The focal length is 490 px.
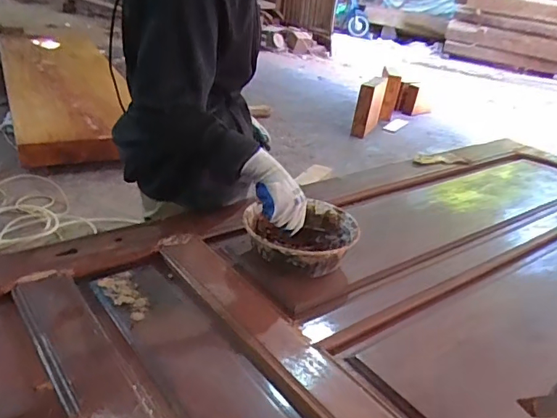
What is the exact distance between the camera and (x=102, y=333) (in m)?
0.691

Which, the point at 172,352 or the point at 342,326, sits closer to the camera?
the point at 172,352

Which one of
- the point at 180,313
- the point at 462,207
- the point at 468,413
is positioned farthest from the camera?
the point at 462,207

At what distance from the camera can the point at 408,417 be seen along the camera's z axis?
0.619m

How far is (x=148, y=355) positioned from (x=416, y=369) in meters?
0.380

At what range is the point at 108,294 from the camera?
0.777m

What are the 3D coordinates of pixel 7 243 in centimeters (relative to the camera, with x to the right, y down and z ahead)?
(-119.7, 15.2, 212.9)

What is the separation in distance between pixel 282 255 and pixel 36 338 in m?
0.386

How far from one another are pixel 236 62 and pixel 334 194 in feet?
1.468

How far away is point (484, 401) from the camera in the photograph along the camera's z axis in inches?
26.20

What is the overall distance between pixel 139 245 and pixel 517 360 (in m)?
0.662

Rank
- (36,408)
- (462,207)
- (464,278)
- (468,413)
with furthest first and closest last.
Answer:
1. (462,207)
2. (464,278)
3. (468,413)
4. (36,408)

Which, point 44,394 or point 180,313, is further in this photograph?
point 180,313

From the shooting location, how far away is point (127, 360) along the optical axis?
652 millimetres

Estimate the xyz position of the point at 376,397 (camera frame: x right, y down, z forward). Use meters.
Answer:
(0.128, 0.246, 0.640)

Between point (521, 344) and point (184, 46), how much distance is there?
2.377 feet

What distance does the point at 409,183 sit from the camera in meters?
1.313

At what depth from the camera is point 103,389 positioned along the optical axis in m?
0.599

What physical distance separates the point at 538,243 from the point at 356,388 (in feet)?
2.183

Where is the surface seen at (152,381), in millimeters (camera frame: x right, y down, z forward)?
(-163, 222, 627)

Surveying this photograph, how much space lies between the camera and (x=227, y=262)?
89.8 cm

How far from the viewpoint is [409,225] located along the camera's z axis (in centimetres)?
114.5

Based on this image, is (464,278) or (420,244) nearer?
(464,278)
